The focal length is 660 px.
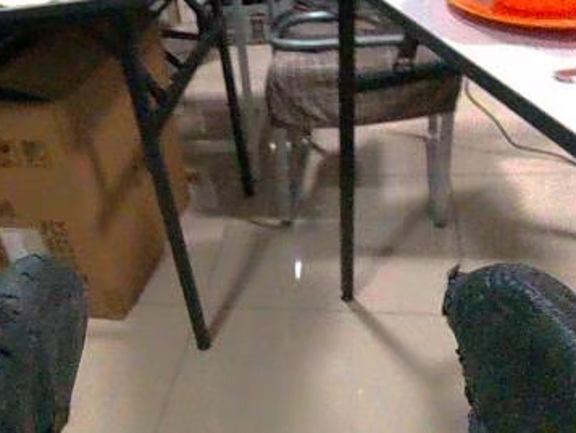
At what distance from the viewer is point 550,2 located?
54.3 centimetres

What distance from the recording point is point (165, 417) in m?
1.050

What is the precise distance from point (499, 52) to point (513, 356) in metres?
0.478

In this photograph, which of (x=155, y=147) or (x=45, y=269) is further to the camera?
(x=155, y=147)

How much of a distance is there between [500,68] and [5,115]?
849mm

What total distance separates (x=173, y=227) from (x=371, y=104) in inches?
17.96

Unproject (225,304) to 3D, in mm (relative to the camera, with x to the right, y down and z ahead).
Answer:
(-125, 172, 1273)

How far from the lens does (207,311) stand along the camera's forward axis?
1266 mm

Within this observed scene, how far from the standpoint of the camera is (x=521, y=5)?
21.95 inches

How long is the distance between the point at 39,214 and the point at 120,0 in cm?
49.5

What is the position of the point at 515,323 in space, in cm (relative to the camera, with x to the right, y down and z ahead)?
(2.8, 1.4, 8.6)

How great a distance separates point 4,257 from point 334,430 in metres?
0.721

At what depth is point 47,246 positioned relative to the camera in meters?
1.207

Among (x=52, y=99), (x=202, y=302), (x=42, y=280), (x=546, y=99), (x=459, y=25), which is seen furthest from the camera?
(x=202, y=302)

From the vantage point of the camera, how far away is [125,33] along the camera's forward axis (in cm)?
88.4

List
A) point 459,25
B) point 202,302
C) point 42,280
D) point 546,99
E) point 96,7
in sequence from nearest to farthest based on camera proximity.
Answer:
point 42,280
point 546,99
point 459,25
point 96,7
point 202,302

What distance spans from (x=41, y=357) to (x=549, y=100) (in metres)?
0.433

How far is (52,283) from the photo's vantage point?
0.088 m

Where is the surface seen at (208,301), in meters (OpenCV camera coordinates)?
(-0.158, 0.168, 1.288)

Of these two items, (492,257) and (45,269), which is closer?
(45,269)

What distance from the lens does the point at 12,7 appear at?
84.6cm

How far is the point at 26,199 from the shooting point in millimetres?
1154
